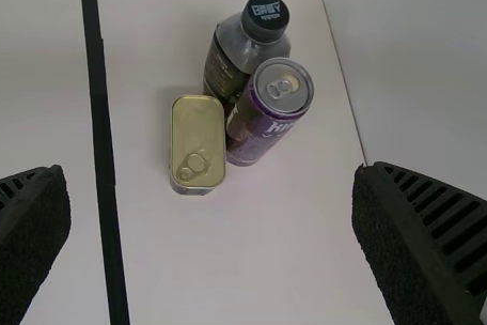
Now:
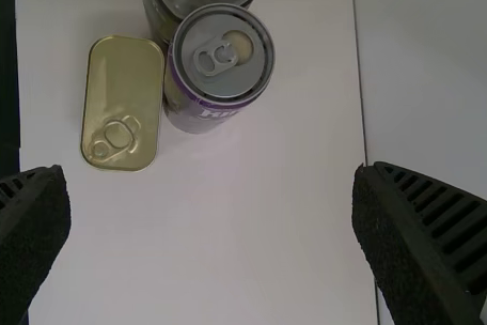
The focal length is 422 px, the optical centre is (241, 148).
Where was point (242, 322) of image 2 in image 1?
[298, 312]
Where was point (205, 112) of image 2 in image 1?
[272, 126]
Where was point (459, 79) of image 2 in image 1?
[427, 100]
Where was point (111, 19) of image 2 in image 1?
[175, 90]
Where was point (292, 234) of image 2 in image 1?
[325, 239]
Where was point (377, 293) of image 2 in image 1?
hidden
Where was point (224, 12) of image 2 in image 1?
[280, 63]
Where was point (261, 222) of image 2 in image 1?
[300, 231]
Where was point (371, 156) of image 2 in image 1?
hidden
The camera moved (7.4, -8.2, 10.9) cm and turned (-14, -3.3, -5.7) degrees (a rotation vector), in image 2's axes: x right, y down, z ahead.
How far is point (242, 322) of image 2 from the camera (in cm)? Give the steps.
Same point in image 1: (298, 312)
Lens distortion: small
Without the rotation = (298, 312) rotated by (14, 3.3, 5.7) degrees = (308, 208)
Shift in y = 208 - 322 = -114 px
Pixels from centre = 208 - 148 = 60 px
Depth = (focal length * move down - pixels from centre * move ahead) / shift = (422 * (-8.2) - 60 * 10.9) / (-114) = (-3460.4 - 654) / (-114) = -4114.4 / (-114) = 36.1 cm
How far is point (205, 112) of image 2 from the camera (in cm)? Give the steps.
Same point in image 1: (272, 126)
Lens distortion: small
Without the rotation = (272, 126) rotated by (14, 3.3, 5.7) degrees = (306, 23)
Shift in x = 306 - 205 = 101 px
Pixels from centre = 306 - 241 = 65 px
Depth = (focal length * move right - pixels from centre * move ahead) / shift = (422 * 7.4 - 65 * 10.9) / 101 = (3122.8 - 708.5) / 101 = 2414.3 / 101 = 23.9 cm
